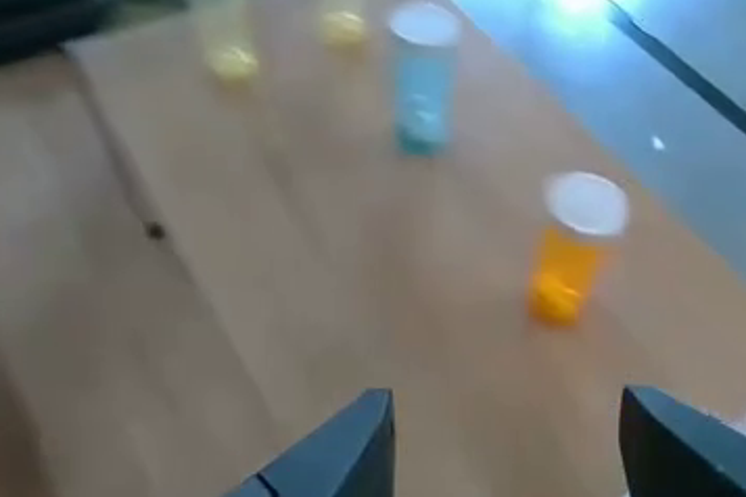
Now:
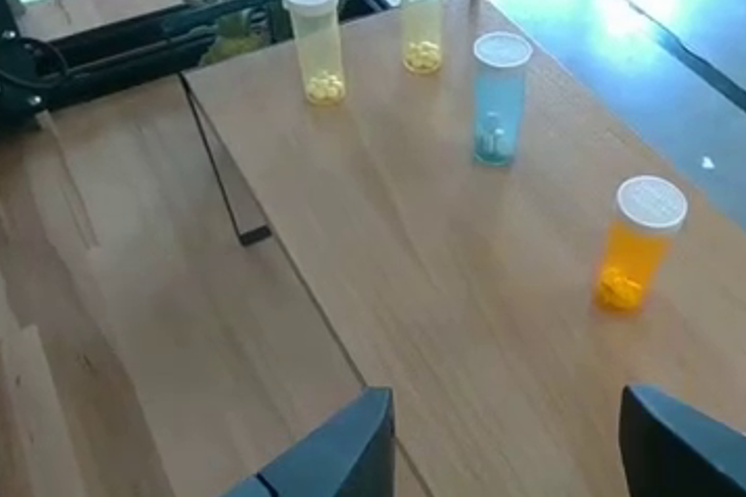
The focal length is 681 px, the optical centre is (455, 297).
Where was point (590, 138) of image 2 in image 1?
[528, 124]
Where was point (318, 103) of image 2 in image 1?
[223, 80]
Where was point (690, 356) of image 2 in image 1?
[634, 373]
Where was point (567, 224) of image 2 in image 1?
[500, 222]
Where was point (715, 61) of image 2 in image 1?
[667, 40]
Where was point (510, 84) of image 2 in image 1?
[437, 64]
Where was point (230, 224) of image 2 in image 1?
[134, 215]
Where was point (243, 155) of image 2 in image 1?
[131, 141]
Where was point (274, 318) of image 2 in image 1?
[186, 319]
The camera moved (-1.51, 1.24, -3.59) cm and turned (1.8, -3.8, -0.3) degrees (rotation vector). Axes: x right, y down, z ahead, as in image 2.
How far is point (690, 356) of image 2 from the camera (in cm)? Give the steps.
Same point in image 1: (634, 373)
Lens distortion: small
Corrected for the turn = (634, 373) rotated by (-1.8, 3.8, 0.3) degrees = (684, 398)
Disparity in y = 398 - 356 = 42 px
Pixels from centre = 398 - 297 = 101 px
Depth = (focal length * move down - pixels from centre * move ahead) / disparity = (681 * 1.24 - 101 * (-3.59)) / 42 = (844.44 - (-362.59)) / 42 = 1207.03 / 42 = 28.7 cm
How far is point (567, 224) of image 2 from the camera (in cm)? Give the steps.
Same point in image 1: (500, 222)
Lens distortion: small
Corrected for the turn = (500, 222) rotated by (-1.8, 3.8, 0.3) degrees = (546, 244)
Disparity in x = 546 - 567 = -21 px
Pixels from centre = 546 - 455 = 91 px
Depth = (focal length * move right - pixels from centre * move ahead) / disparity = (681 * (-1.51) - 91 * (-3.59)) / (-21) = (-1028.31 - (-326.69)) / (-21) = -701.62 / (-21) = 33.4 cm
